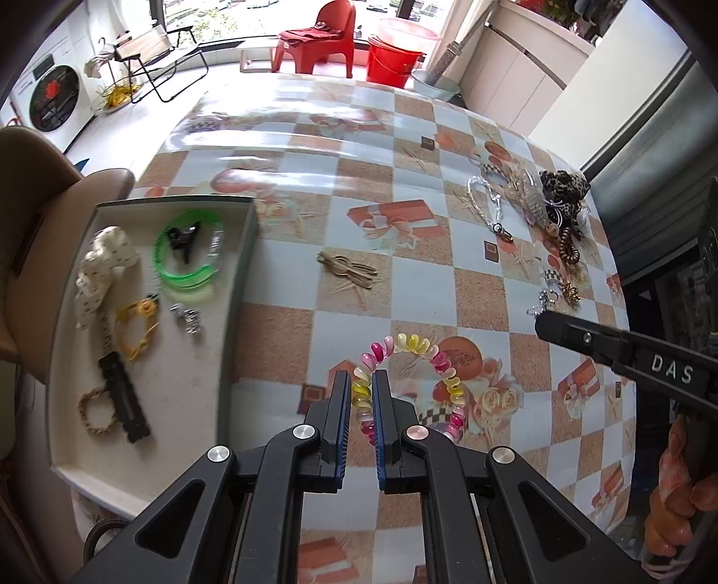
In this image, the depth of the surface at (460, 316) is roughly 255 millimetres.
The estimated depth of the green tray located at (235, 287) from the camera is 196 millimetres.
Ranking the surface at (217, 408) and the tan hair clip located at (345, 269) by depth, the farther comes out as the tan hair clip located at (345, 269).
